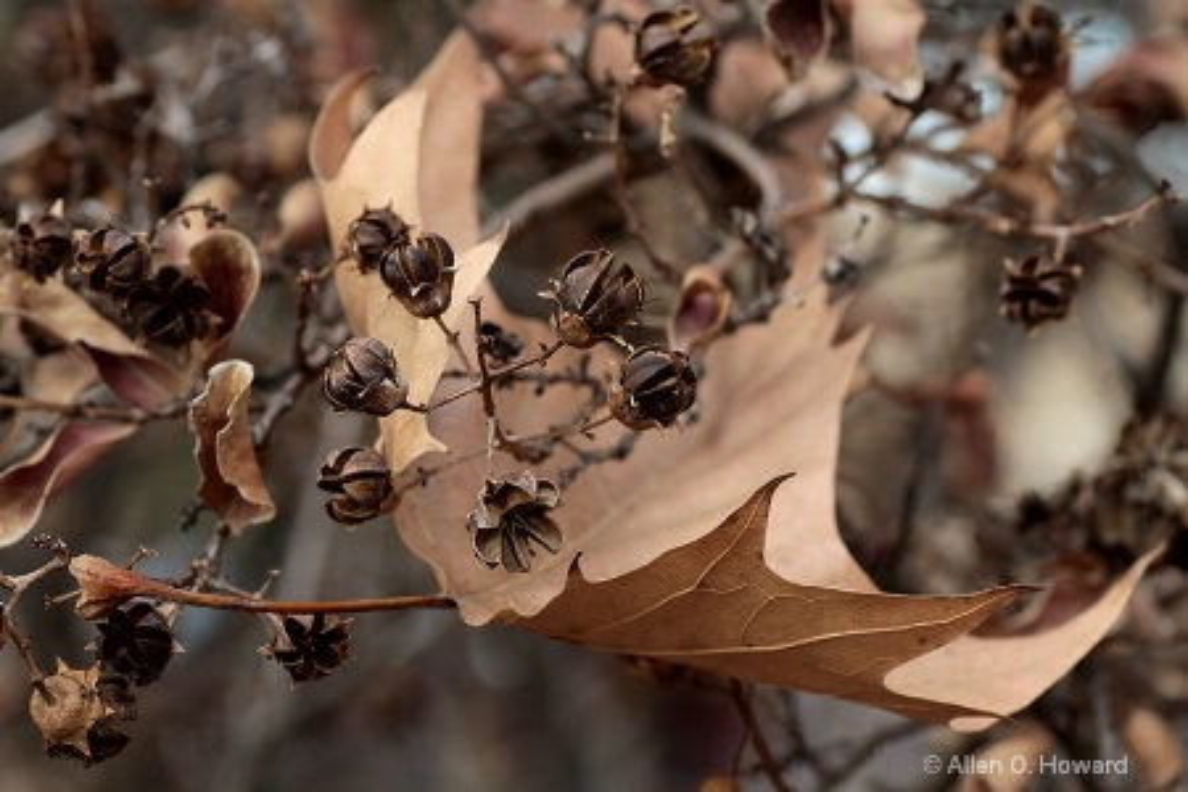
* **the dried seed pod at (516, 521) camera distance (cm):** 30.1
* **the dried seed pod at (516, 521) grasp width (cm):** 1.1
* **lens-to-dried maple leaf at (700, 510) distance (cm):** 33.7
